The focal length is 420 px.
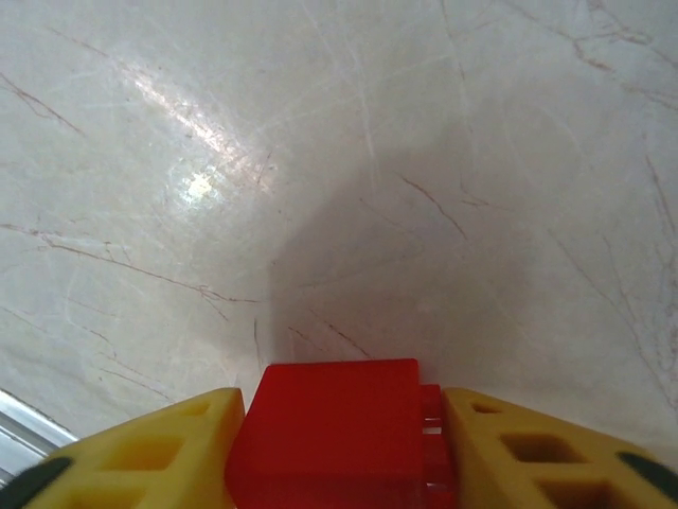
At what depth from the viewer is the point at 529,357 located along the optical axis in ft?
0.31

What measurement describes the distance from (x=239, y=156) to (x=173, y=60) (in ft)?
0.07

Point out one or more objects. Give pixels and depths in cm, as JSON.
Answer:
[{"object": "red lego", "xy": [334, 435], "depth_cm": 8.1}]

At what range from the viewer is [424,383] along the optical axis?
0.335 feet

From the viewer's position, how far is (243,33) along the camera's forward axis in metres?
0.07

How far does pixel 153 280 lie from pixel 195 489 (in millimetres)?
53

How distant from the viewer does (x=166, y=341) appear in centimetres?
11.0

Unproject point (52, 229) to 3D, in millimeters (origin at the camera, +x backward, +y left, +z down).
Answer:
(-100, 68, -6)

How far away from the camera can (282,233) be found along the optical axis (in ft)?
0.30

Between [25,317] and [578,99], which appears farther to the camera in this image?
[25,317]

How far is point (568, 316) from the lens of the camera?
0.09 metres

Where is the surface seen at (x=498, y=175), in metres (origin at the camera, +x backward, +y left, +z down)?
(-0.078, -0.031, -0.015)

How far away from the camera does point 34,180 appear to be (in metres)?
0.09

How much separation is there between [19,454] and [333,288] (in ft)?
0.43

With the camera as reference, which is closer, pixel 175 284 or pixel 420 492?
pixel 420 492

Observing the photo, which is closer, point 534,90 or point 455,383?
point 534,90

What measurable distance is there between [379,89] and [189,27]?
0.04 meters

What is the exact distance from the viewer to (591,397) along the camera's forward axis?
0.10 meters
